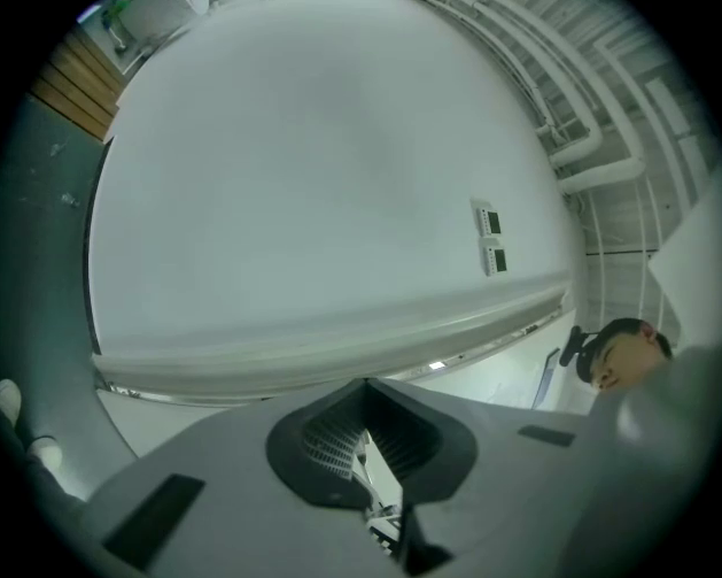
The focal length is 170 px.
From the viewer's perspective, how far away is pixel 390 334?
396mm

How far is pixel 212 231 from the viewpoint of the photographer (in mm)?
343

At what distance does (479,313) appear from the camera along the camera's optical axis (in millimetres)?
435

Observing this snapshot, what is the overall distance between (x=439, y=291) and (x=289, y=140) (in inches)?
22.33

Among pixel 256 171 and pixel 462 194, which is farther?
pixel 462 194

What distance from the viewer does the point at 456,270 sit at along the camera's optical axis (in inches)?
17.02

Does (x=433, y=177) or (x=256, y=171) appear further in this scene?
(x=433, y=177)

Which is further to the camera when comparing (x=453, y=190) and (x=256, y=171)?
(x=453, y=190)

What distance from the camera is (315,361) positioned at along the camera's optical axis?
1.213 ft

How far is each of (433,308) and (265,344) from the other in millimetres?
416

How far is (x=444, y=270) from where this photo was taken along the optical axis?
1.400 feet

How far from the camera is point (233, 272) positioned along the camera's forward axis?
13.91 inches

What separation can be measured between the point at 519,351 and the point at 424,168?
65.3cm

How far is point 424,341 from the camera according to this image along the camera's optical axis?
15.94 inches

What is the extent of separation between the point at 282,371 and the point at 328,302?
195mm

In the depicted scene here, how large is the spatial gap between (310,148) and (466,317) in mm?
616

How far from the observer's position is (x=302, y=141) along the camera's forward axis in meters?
0.370

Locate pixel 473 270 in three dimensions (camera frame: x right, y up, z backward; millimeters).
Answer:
(320, 54, -442)

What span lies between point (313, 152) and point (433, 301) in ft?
1.627

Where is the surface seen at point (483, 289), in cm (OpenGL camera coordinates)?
(36.1, 0.1, -44.7)

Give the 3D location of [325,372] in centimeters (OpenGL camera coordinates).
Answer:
(-8.2, -19.2, -36.8)
